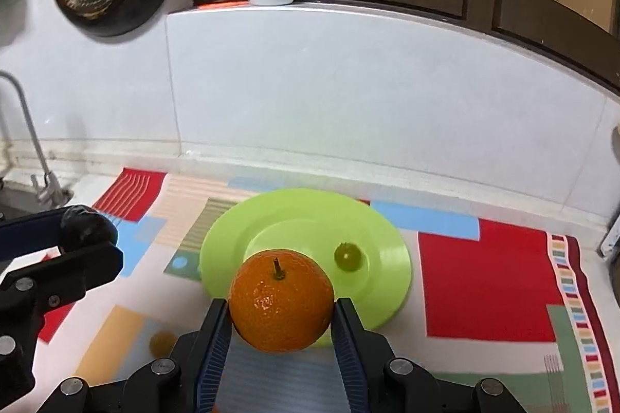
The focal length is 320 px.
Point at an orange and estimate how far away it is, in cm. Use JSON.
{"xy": [280, 298], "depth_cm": 10.8}
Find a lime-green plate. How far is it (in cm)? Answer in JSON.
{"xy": [309, 222], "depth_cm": 37.6}
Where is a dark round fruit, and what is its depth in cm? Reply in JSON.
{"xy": [84, 226], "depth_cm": 11.6}
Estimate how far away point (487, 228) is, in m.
0.361
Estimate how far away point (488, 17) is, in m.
0.276
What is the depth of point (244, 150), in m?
0.417
